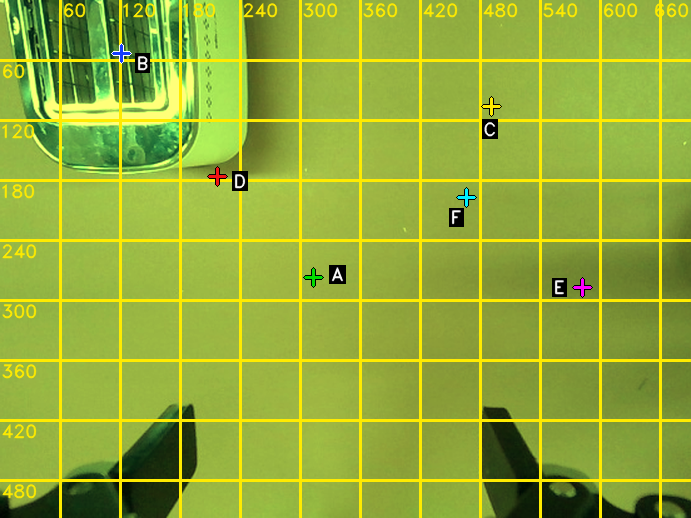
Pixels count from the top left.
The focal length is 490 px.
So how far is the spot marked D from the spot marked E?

The distance is about 47.2 centimetres.

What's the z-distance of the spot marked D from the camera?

Looks like 59.9 centimetres.

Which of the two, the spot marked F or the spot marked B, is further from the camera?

The spot marked F lies farther out.

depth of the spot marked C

Roughly 55.1 centimetres from the viewpoint.

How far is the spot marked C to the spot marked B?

Straight line: 38.5 centimetres.

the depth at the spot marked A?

The depth is 61.7 centimetres.

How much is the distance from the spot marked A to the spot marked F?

About 21.3 centimetres.

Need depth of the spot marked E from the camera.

It's about 58.8 centimetres away.

